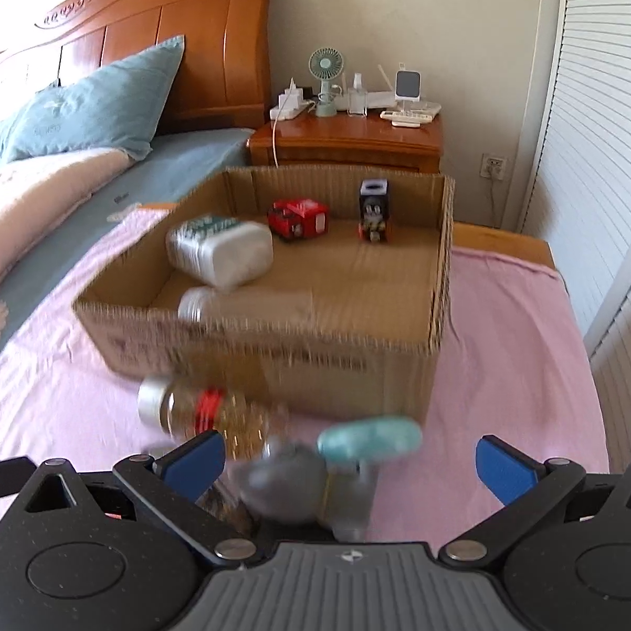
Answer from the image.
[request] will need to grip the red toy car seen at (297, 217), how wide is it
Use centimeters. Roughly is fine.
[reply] About 6 cm
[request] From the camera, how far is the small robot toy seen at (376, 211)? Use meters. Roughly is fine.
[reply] About 0.35 m
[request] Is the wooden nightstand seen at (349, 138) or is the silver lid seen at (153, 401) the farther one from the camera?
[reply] The wooden nightstand
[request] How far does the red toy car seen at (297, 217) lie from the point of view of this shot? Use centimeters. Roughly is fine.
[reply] About 36 cm
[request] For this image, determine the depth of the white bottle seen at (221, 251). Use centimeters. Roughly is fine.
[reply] About 28 cm
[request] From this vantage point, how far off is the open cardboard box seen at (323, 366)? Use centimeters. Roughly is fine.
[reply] About 21 cm
